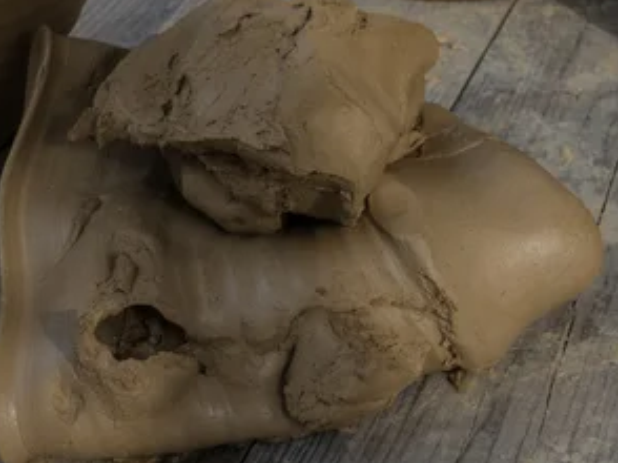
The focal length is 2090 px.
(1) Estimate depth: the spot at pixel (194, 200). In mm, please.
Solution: 777 millimeters
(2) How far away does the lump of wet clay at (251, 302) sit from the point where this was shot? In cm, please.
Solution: 75.7 centimeters
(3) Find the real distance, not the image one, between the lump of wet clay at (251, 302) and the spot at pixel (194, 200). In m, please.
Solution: 0.047 meters
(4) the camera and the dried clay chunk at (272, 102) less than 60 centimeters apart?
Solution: No
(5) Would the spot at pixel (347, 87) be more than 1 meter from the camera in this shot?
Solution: No
